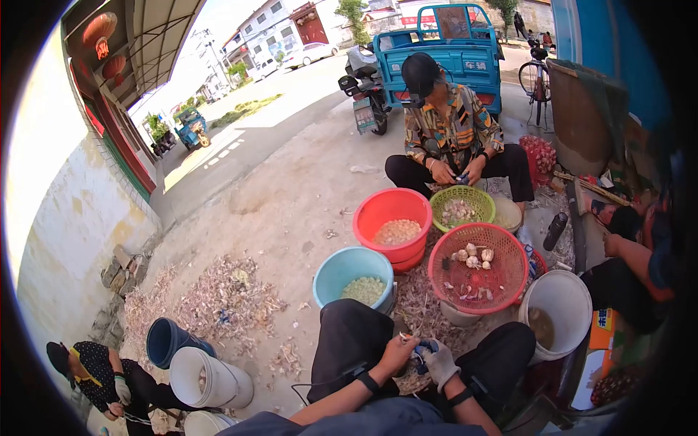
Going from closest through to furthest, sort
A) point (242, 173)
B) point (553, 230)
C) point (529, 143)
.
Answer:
1. point (553, 230)
2. point (529, 143)
3. point (242, 173)

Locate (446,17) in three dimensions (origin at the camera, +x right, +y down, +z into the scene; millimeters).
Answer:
(1022, -1914, 1473)

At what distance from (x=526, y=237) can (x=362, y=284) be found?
2.885ft

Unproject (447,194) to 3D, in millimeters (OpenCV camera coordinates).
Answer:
(508, -60, 1031)

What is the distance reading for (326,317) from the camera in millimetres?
536

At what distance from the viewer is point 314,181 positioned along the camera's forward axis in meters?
1.858

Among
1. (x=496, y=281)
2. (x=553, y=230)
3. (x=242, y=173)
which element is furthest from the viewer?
(x=242, y=173)

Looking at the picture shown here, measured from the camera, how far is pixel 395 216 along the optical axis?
3.782ft

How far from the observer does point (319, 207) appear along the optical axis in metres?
1.592

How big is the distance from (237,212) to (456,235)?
1888 millimetres

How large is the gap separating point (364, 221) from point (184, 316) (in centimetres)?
148.3

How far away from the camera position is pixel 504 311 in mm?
713

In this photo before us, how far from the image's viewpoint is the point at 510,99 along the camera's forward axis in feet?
5.308

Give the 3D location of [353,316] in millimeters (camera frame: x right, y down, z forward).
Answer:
(21, 278, 520)

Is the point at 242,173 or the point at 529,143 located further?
the point at 242,173

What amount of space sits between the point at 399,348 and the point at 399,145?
1720 mm

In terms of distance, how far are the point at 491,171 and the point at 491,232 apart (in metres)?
0.345

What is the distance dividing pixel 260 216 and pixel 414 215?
125.6cm

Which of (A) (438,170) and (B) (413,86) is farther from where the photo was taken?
(A) (438,170)

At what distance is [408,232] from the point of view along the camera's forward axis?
1086 millimetres

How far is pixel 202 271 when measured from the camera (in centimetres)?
150.3

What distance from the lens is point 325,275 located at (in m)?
0.905

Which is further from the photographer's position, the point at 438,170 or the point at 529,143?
the point at 529,143
